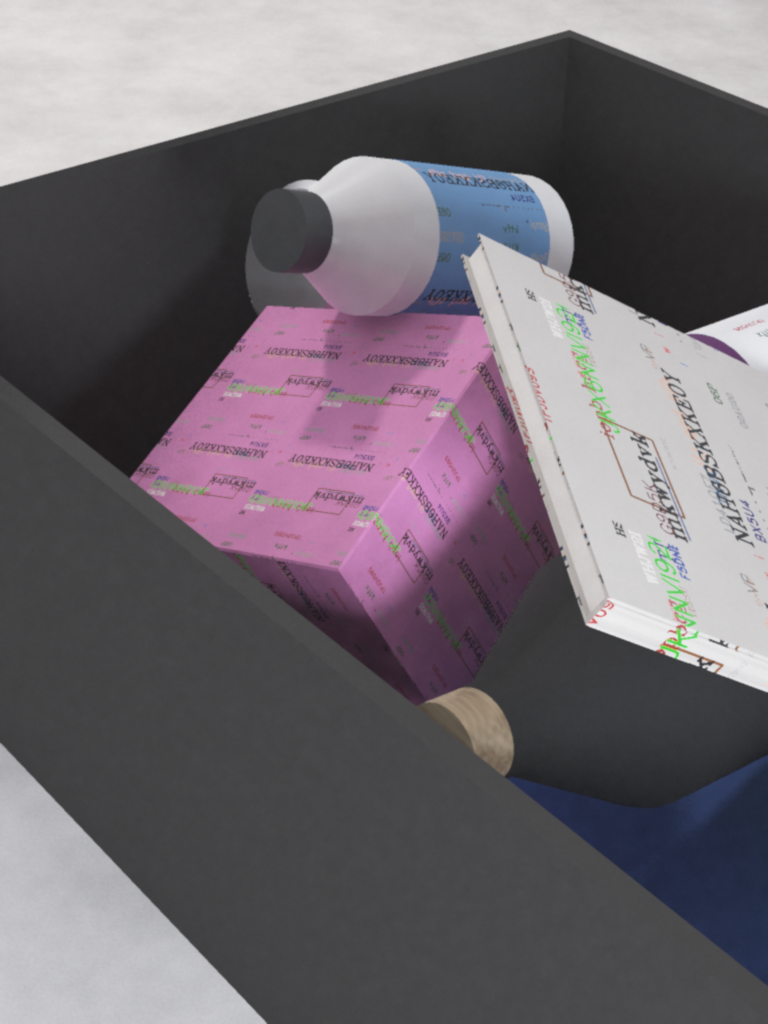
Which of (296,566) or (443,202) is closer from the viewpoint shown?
(296,566)

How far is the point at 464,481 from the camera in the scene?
25.09 inches

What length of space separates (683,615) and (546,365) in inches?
3.61

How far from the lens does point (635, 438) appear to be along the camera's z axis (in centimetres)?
50.4

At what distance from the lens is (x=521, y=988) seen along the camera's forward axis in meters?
0.452

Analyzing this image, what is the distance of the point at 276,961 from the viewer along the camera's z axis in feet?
1.848

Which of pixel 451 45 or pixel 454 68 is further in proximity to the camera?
pixel 451 45

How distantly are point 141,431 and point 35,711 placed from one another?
19.5 centimetres

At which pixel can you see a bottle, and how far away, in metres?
[406,233], 0.654 metres

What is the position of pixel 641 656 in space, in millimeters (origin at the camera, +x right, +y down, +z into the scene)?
(78, 44, 546)

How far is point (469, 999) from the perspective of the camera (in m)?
0.475

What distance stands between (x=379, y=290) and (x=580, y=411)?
0.184 m

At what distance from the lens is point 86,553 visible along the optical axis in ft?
1.867

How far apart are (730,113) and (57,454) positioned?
0.399 metres

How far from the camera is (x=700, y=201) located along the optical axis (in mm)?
848

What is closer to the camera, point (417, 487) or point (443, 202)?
point (417, 487)

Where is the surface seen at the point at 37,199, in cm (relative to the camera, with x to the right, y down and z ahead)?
(-13.9, -12.6, 72.1)

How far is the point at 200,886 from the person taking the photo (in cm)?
59.0
